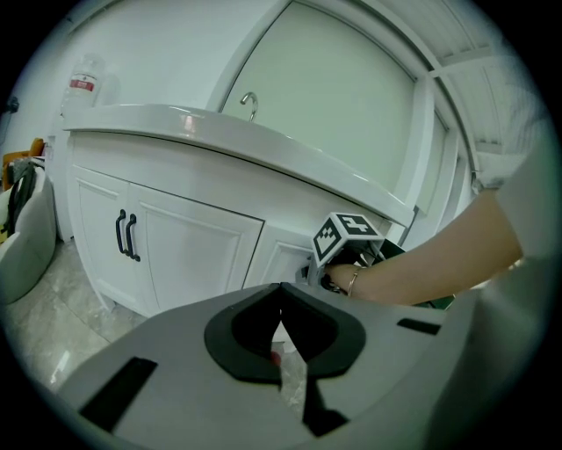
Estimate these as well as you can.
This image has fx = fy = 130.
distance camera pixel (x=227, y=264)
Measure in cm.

26.4 cm

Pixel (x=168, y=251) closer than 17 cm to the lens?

No

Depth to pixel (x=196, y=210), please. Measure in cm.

21.8 cm

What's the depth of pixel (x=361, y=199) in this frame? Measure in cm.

21.6 cm

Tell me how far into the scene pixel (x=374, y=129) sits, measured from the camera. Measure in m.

0.766 m

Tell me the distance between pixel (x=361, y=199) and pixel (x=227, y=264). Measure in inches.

11.5 in

